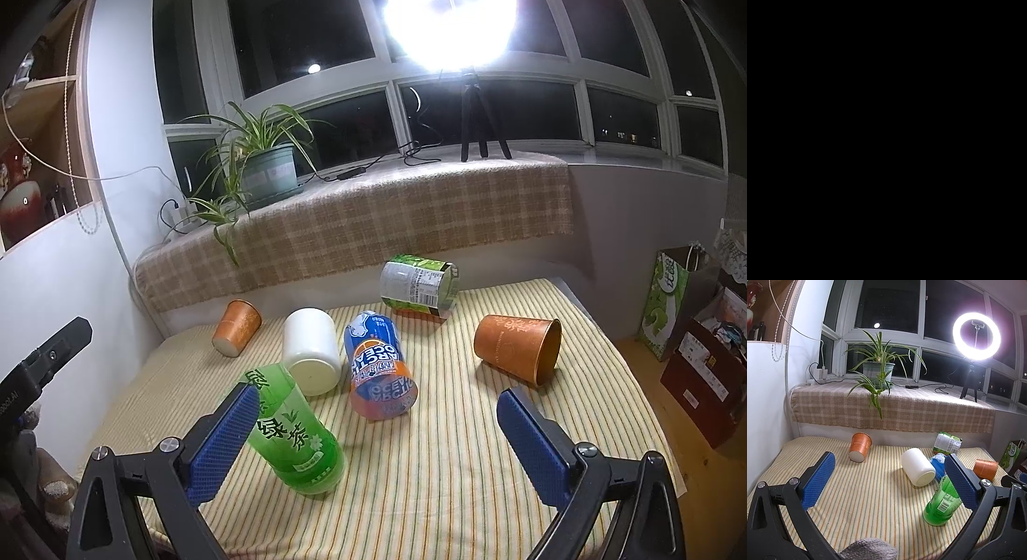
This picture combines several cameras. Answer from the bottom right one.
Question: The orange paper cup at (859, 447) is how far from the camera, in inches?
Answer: It's 15.8 inches away.

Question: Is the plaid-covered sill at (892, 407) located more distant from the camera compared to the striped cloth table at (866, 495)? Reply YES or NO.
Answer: YES.

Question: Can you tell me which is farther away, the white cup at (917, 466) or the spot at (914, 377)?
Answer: The spot at (914, 377), it's more distant.

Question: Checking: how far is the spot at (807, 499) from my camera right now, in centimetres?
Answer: Its depth is about 5.9 centimetres.

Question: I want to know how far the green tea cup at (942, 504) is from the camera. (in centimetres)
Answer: Its depth is about 18.7 centimetres.

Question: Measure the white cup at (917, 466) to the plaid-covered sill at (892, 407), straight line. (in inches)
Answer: Just about 9.2 inches.

